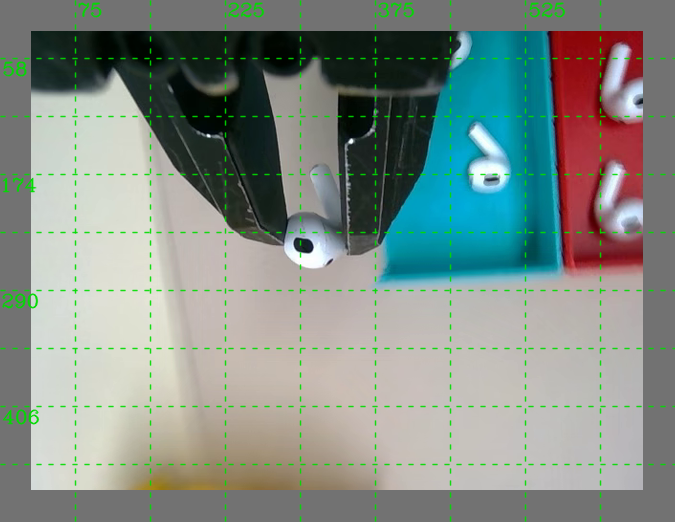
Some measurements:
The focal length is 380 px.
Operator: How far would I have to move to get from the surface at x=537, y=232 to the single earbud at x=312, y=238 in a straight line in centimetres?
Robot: Roughly 10.8 centimeters in a straight line.
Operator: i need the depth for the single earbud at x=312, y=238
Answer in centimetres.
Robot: Estimated at 9.6 centimeters.
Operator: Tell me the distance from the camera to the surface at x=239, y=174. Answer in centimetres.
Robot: Depth: 6.8 centimeters.
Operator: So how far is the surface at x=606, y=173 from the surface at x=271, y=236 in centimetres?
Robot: 13.9 centimeters or so.
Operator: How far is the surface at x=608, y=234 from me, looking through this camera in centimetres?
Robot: The surface at x=608, y=234 sits about 14.8 centimeters away.
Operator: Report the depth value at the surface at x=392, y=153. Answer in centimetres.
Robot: It's about 6.2 centimeters away.
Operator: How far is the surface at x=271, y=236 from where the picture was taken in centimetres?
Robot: It's about 8.9 centimeters away.
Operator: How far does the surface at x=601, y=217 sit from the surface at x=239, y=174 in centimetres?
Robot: ~14.6 centimeters
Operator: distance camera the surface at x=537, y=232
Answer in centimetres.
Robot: 15.6 centimeters, roughly.
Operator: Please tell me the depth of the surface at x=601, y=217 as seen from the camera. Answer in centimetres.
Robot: Roughly 14.8 centimeters.
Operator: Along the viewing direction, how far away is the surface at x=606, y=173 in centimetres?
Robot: It's 14.8 centimeters away.
